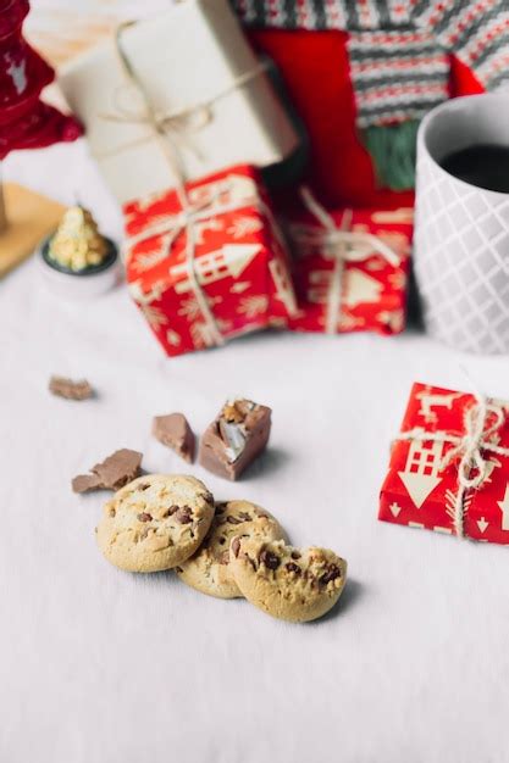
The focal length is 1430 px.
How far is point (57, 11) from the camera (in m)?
0.840
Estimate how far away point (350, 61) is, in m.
0.724
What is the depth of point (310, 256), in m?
0.742
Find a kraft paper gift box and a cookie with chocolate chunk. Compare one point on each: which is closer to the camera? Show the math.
Kraft paper gift box: at (209, 261), depth ≈ 69.3 cm
Cookie with chocolate chunk: at (155, 522), depth ≈ 62.2 cm
Comparison: 62.2 < 69.3
Closer: cookie with chocolate chunk
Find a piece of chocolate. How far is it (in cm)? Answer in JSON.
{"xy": [234, 438], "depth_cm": 65.5}
